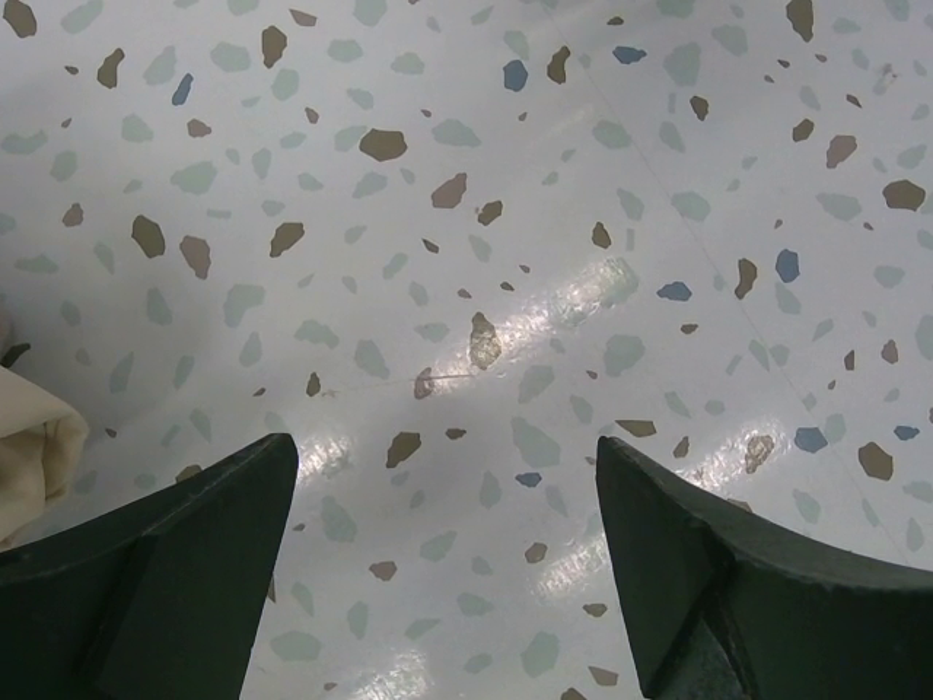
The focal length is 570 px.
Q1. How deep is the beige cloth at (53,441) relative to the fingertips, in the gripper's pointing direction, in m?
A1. 0.005 m

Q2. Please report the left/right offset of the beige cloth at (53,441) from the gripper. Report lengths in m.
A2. left: 0.108 m

